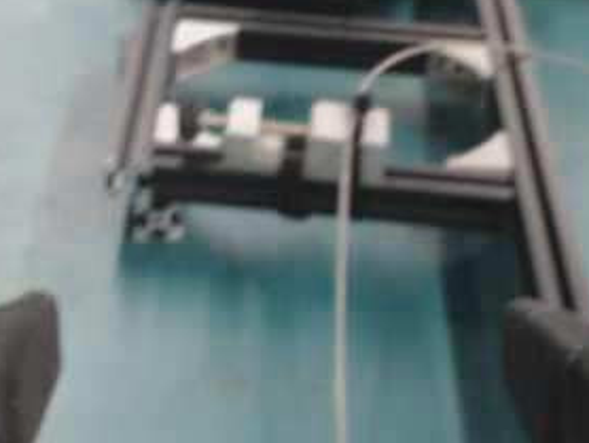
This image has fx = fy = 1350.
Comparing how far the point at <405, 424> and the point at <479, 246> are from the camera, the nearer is the point at <405, 424>.
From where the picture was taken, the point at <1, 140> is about 0.616 m away.
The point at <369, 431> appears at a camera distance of 0.483 m.
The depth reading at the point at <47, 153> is 0.611 m.
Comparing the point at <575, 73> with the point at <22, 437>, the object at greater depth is the point at <575, 73>.
